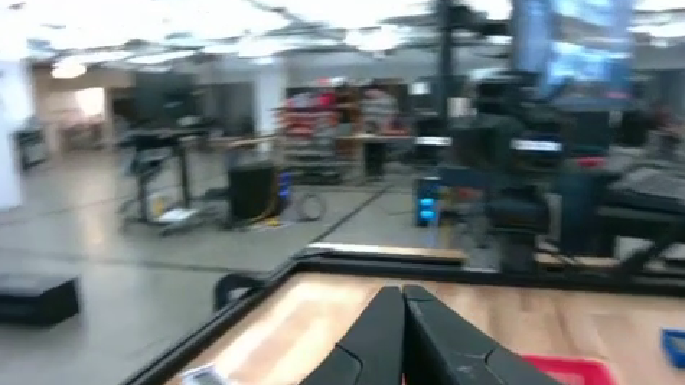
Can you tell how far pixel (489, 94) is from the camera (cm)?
56.0
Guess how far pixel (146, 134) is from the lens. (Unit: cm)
399.4
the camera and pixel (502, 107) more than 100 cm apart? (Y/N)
N
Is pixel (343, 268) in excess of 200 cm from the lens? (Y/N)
N
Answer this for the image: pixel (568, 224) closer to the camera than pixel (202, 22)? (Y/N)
Y
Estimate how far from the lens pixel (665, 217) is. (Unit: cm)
87.4
